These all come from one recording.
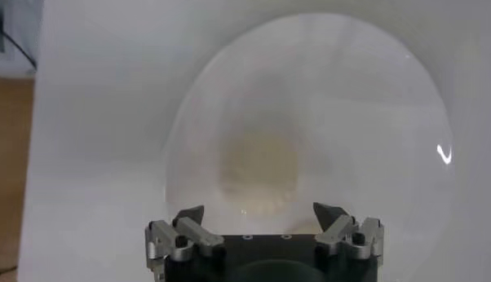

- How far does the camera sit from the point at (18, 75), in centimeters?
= 73
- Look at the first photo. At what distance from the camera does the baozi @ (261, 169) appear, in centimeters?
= 27
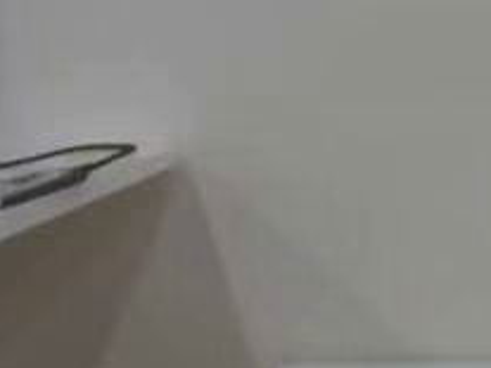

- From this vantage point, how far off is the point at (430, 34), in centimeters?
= 63
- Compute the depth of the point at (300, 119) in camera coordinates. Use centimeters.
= 68
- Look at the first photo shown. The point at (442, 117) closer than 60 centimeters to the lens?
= yes
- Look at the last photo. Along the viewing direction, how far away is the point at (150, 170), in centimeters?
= 67
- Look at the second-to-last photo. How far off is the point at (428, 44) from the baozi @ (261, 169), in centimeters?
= 24
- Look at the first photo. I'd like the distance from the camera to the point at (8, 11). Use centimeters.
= 66
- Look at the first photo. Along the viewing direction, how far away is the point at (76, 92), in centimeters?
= 24
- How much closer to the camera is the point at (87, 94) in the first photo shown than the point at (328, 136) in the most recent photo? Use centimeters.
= 44
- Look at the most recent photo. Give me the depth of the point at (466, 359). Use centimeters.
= 67
